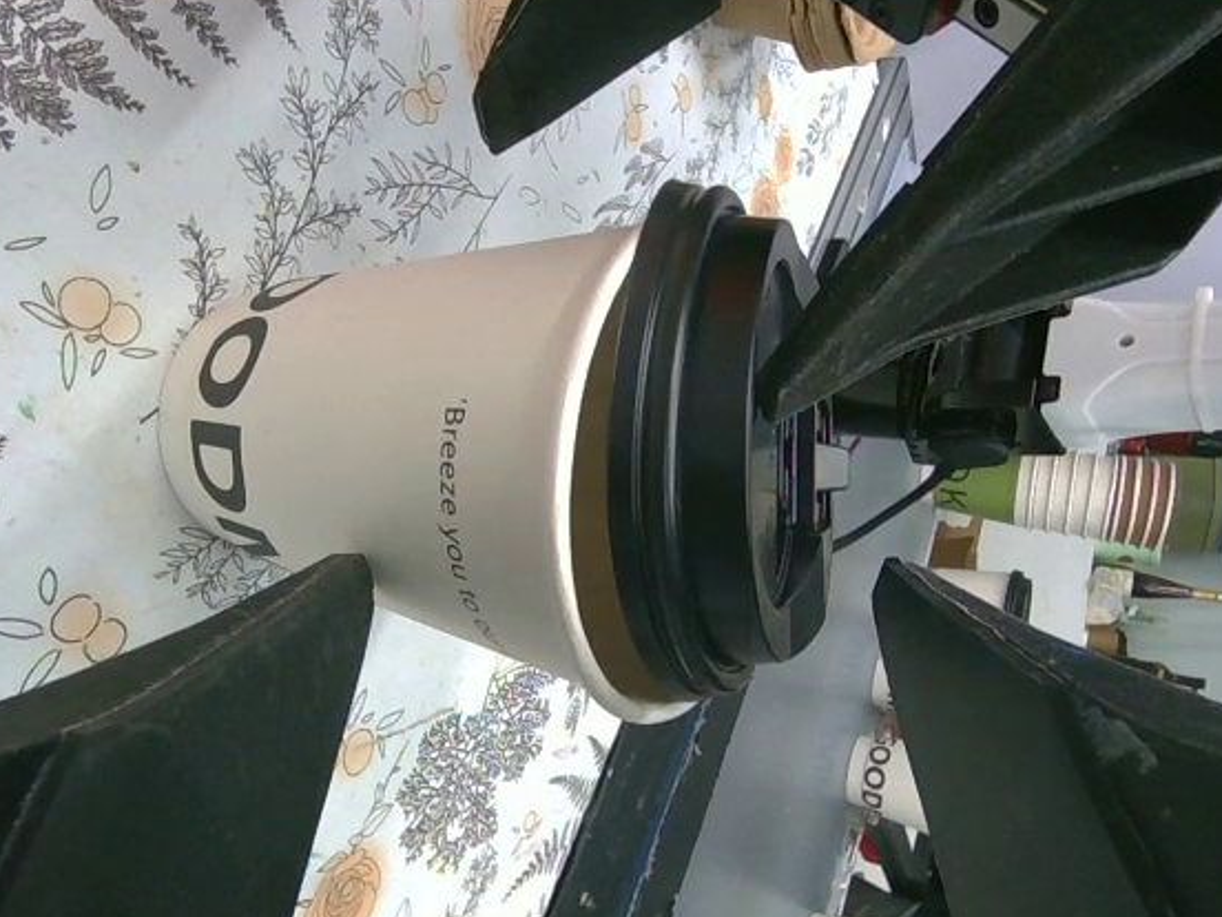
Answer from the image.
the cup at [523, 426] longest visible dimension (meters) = 0.110
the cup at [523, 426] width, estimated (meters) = 0.074
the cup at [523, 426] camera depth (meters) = 0.119
